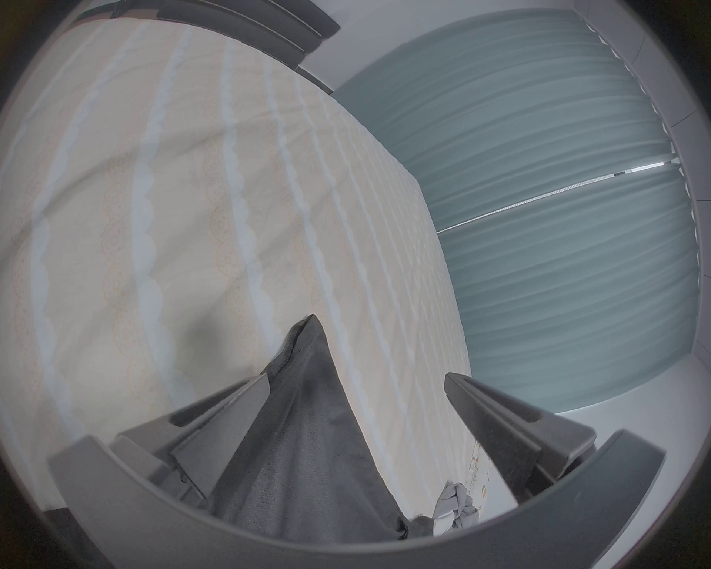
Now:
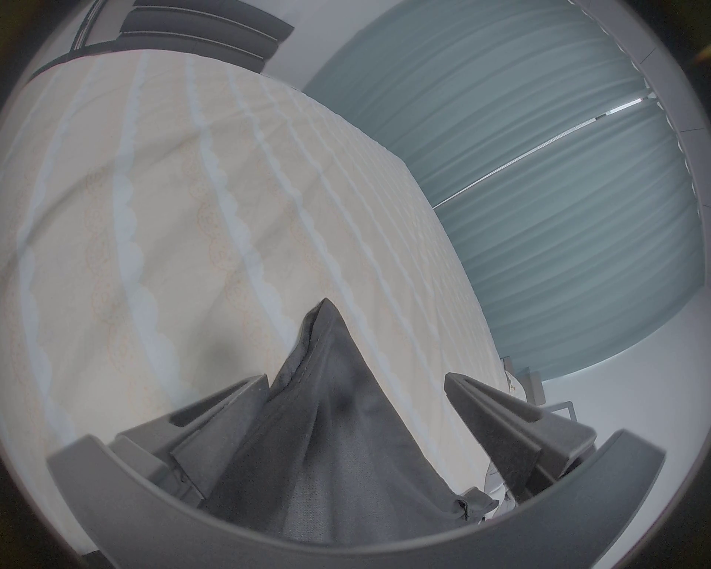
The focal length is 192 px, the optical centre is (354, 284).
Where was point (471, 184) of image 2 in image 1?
[479, 216]
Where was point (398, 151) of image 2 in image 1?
[415, 170]
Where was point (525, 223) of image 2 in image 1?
[523, 263]
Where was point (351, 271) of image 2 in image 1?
[343, 290]
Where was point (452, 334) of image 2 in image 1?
[429, 360]
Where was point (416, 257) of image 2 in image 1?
[408, 282]
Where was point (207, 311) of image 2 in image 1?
[207, 311]
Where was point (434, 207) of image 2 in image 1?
[439, 232]
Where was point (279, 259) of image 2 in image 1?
[278, 271]
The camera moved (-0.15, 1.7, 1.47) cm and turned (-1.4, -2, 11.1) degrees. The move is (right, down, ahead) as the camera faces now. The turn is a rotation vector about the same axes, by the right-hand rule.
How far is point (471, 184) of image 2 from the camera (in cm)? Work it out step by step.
Same point in image 1: (479, 216)
Lens distortion: too large to triangulate
Depth by eye ≈ 102.0 cm
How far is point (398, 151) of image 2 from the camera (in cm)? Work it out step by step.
Same point in image 1: (415, 170)
Lens distortion: too large to triangulate
Depth by eye ≈ 116.7 cm
